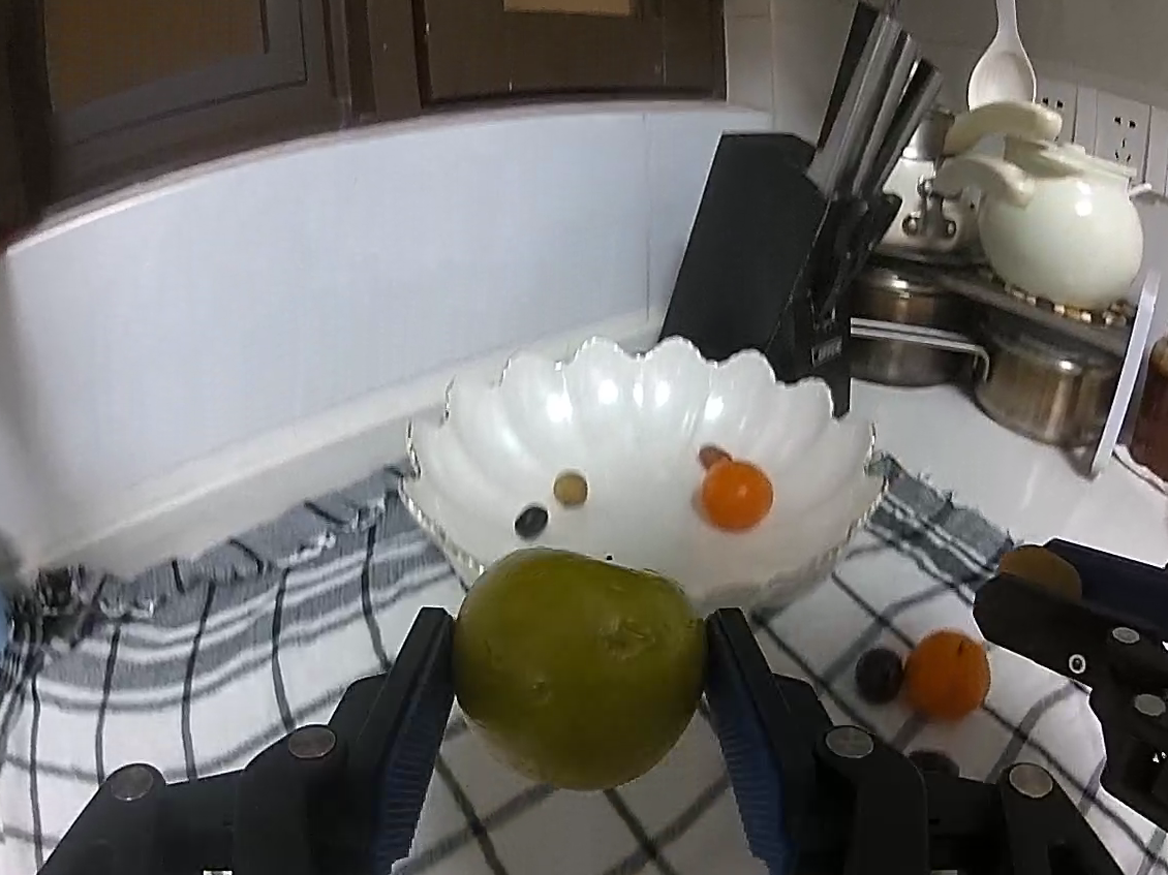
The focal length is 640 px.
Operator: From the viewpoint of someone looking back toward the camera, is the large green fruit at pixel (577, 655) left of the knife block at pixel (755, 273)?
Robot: No.
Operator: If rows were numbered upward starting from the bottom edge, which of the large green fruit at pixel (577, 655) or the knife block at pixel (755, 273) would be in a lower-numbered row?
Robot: The large green fruit.
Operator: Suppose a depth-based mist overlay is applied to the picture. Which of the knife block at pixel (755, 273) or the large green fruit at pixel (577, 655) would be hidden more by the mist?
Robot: The knife block.
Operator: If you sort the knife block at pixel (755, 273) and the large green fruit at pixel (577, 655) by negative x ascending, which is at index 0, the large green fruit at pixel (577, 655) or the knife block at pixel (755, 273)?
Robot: The knife block.
